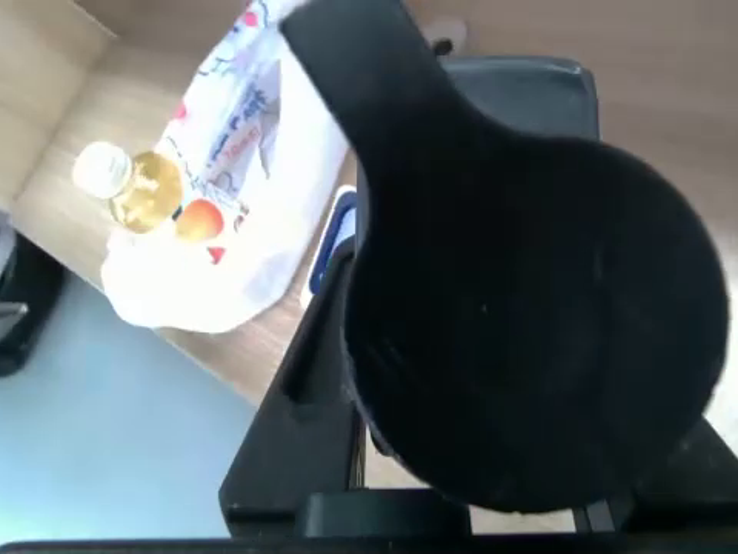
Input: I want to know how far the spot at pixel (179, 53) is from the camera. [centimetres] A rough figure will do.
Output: Roughly 72 centimetres.
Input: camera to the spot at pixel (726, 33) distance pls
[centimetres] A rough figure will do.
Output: About 37 centimetres from the camera.
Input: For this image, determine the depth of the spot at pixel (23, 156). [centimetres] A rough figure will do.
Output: Looks like 77 centimetres.
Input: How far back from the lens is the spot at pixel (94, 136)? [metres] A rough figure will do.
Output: Around 0.74 metres.
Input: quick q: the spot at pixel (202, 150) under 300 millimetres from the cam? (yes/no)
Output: No
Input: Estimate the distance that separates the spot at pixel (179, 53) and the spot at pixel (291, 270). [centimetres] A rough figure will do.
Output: Approximately 44 centimetres.
